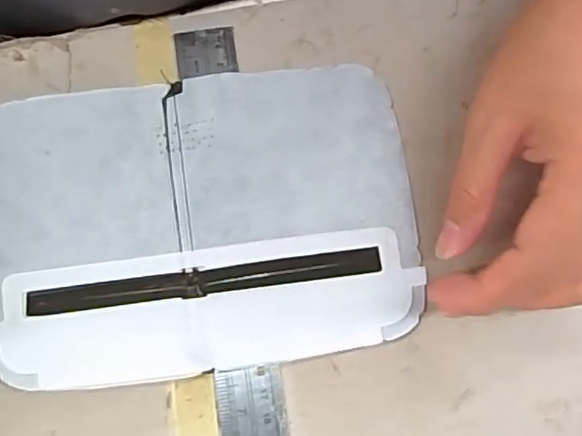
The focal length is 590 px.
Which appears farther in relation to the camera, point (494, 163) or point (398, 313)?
point (398, 313)

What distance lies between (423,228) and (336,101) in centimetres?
7.3

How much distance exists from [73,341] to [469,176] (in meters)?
0.183

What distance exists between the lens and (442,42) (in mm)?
289

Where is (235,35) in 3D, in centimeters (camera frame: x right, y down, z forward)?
(-2.7, -8.9, 28.6)

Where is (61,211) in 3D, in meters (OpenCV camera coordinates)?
(-0.105, -0.003, 0.270)

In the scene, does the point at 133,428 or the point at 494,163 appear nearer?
the point at 494,163

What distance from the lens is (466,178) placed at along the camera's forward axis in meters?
0.243

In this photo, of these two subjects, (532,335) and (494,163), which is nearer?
(494,163)

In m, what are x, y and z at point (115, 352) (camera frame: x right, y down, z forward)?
(-0.076, 0.058, 0.259)

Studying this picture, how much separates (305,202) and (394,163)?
0.153ft

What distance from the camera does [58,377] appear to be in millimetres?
258

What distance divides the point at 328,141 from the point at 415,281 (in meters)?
0.076

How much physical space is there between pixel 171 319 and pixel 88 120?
0.330ft

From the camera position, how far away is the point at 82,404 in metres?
0.261

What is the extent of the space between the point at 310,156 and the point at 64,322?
134mm

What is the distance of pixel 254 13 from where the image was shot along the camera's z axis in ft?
0.942

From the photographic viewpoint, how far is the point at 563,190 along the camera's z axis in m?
0.216

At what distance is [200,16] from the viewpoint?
11.27 inches

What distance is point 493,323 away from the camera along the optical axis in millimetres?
275

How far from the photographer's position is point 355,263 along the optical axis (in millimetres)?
277
